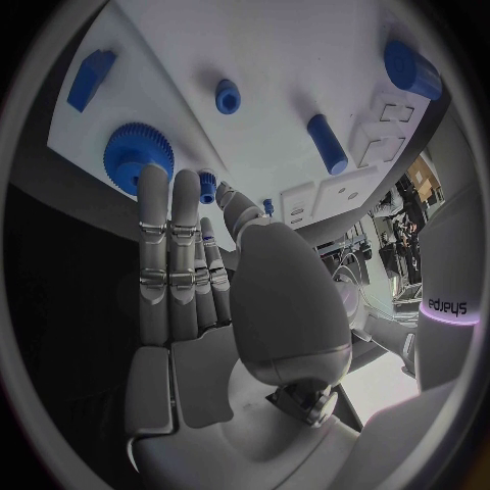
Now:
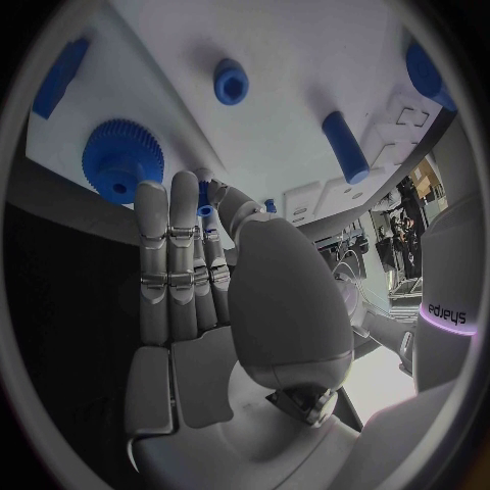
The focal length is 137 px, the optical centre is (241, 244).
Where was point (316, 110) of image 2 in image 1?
[301, 114]
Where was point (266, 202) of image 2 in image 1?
[264, 202]
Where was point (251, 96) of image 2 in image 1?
[244, 107]
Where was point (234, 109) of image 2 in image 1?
[231, 117]
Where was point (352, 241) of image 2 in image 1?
[355, 247]
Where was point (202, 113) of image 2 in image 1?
[207, 121]
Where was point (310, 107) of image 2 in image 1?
[295, 113]
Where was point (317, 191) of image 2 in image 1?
[312, 191]
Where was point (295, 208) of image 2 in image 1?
[292, 208]
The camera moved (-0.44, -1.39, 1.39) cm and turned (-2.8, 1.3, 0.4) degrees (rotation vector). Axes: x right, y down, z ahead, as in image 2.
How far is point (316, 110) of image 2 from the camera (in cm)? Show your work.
In image 1: (301, 114)
Lens distortion: too large to triangulate
Depth by eye ≈ 6.0 cm
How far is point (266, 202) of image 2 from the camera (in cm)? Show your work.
In image 1: (264, 202)
Lens distortion: too large to triangulate
Depth by eye ≈ 17.8 cm
